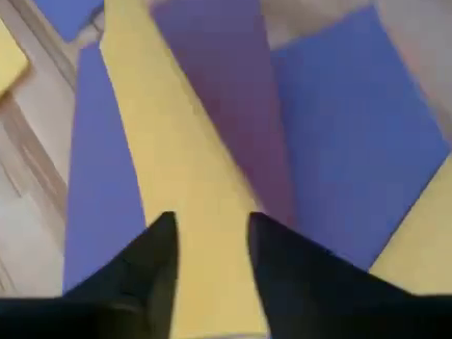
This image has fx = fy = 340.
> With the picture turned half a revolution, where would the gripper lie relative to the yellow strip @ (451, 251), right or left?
right
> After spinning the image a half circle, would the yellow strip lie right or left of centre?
left
